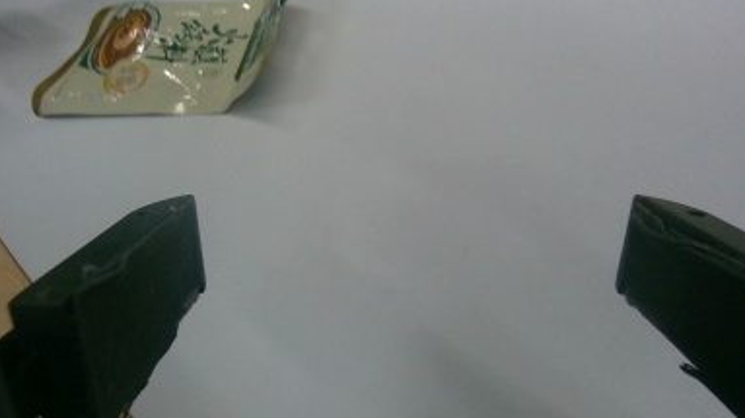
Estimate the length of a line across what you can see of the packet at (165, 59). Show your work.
Physical size ≈ 16.6 cm
Endpoints: (32, 99), (276, 26)
Apparent size = √((276 − 32)² + (99 − 26)²) = 255 px
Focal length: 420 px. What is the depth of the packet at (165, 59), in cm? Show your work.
Depth = focal length × physical size / apparent size = 420 × 16.6 / 255 = 27.3 cm
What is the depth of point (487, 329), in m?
0.16
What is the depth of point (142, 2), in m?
0.31
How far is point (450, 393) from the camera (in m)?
0.15
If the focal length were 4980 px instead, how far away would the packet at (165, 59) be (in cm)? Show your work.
Depth = focal length × physical size / apparent size = 4980 × 16.6 / 255 = 324.2 cm
